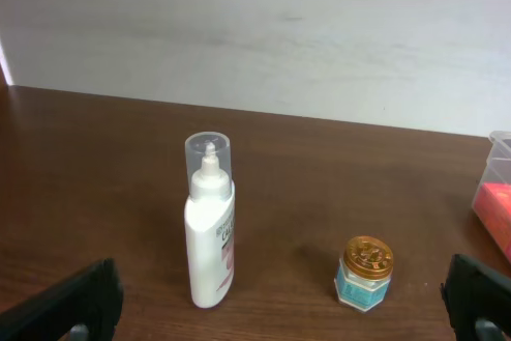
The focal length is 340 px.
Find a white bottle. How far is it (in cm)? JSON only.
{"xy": [210, 201], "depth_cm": 22.6}
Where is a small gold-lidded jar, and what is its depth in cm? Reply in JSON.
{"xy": [362, 279], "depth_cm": 26.3}
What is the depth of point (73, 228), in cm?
33.3
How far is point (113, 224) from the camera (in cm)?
34.4
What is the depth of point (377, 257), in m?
0.267
